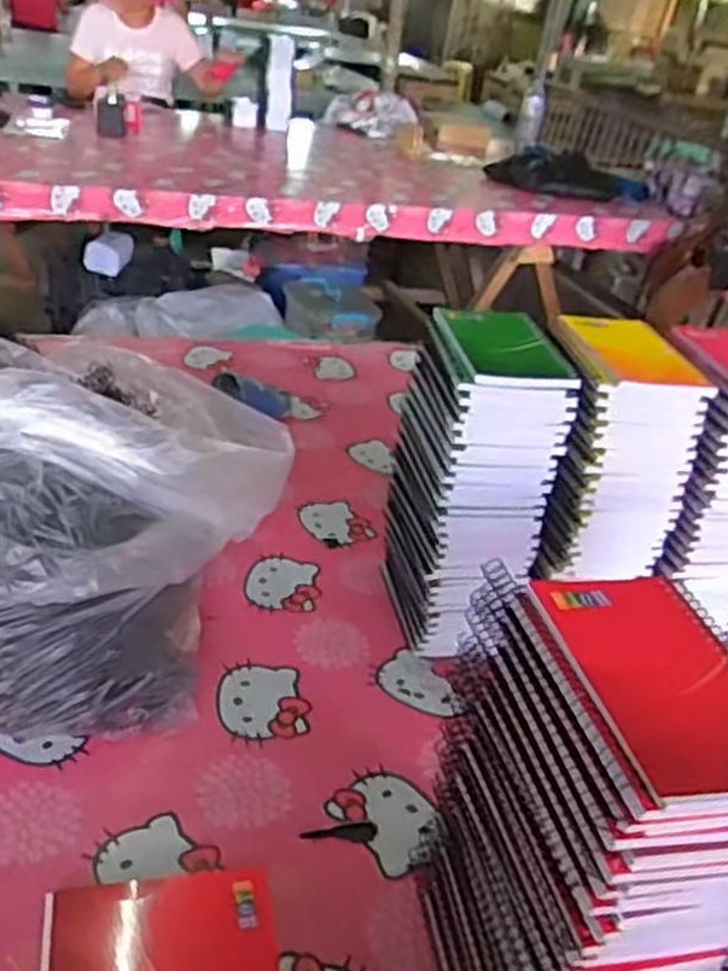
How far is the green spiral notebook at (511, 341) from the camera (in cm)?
66.3
